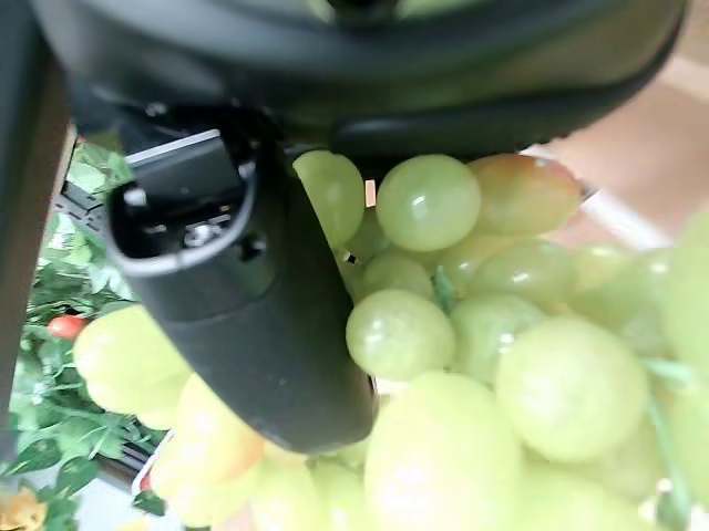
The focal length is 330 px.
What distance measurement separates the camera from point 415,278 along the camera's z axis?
0.280 feet

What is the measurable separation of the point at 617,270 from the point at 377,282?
0.055m

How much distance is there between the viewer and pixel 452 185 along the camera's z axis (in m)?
0.075

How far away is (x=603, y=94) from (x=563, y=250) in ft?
0.139

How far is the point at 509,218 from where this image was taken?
8.5 centimetres

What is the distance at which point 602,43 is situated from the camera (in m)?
0.041

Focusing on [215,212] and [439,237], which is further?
[439,237]

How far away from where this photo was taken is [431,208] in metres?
0.076

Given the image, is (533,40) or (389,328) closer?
(533,40)

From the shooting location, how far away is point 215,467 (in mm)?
82

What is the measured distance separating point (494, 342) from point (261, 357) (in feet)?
0.158

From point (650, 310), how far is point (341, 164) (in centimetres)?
7.5

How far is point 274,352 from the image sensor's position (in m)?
0.064

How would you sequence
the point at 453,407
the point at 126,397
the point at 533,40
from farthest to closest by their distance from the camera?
1. the point at 126,397
2. the point at 453,407
3. the point at 533,40

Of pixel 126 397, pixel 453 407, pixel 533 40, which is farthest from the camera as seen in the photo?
pixel 126 397

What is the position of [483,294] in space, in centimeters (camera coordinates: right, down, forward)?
(3.2, 0.5, 8.2)

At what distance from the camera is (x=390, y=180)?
0.261 ft

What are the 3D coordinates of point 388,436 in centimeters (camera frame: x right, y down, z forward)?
(0.7, 3.2, 6.5)

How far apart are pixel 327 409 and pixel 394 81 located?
0.229 feet

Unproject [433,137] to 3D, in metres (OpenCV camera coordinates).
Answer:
(0.015, -0.025, 0.060)

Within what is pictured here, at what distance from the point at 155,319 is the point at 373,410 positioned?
6.0cm

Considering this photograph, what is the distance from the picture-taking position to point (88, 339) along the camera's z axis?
87 millimetres

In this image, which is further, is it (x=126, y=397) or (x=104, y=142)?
(x=126, y=397)
